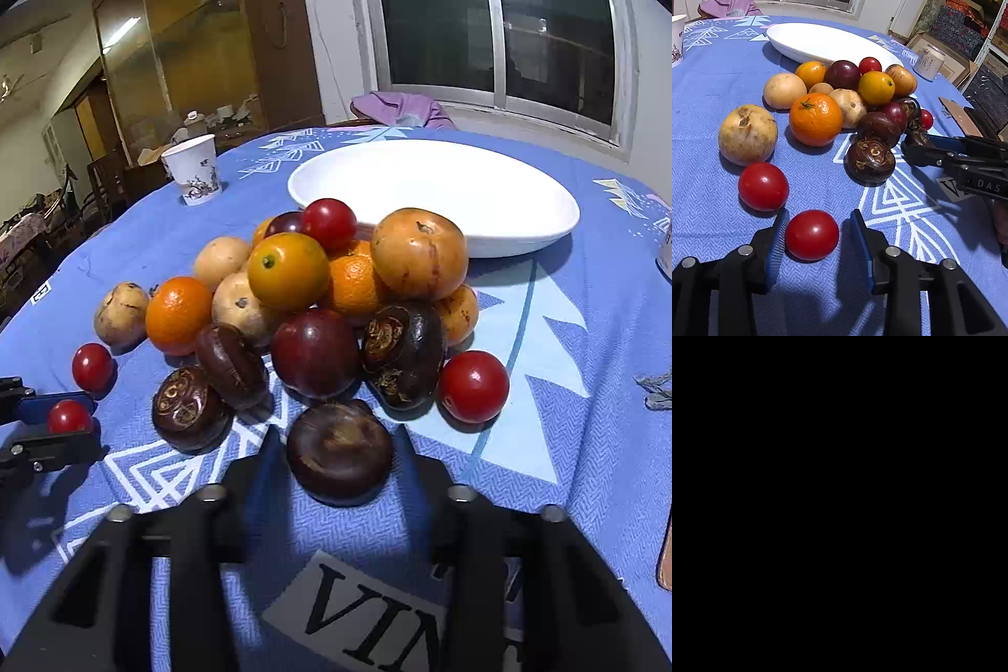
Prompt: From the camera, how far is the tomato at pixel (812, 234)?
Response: roughly 9.6 cm

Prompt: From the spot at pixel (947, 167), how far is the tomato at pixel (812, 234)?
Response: roughly 12.2 cm

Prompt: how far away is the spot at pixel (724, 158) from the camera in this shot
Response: roughly 13.3 cm

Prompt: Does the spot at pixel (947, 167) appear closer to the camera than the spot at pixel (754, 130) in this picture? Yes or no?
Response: no

